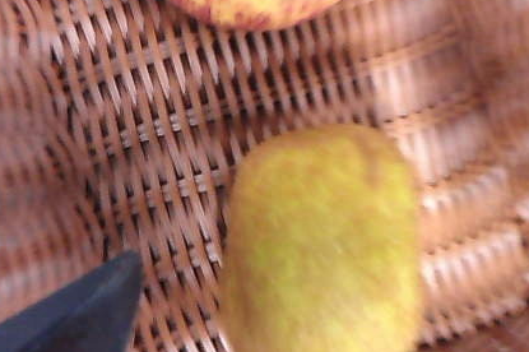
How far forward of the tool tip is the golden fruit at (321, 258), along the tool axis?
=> approximately 0.5 in
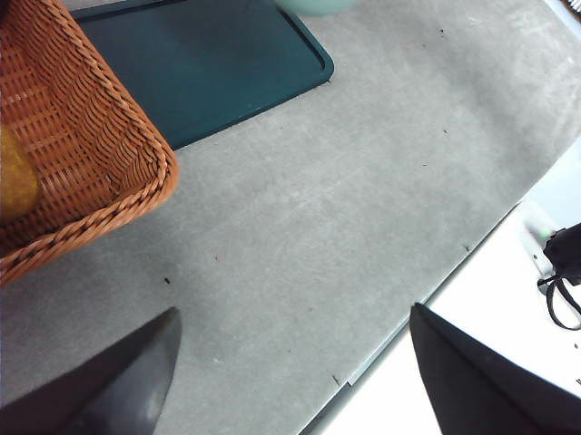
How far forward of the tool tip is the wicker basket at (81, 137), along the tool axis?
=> approximately 8.9 in
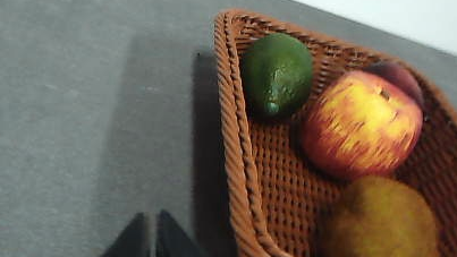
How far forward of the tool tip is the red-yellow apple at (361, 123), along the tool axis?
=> approximately 7.7 in
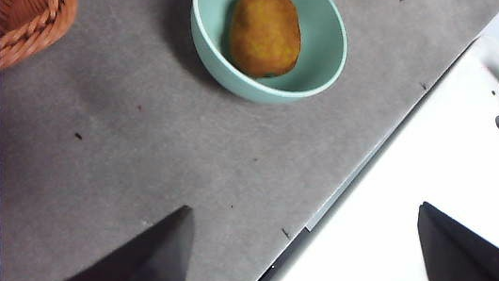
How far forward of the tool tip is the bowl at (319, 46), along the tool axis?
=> approximately 9.6 in
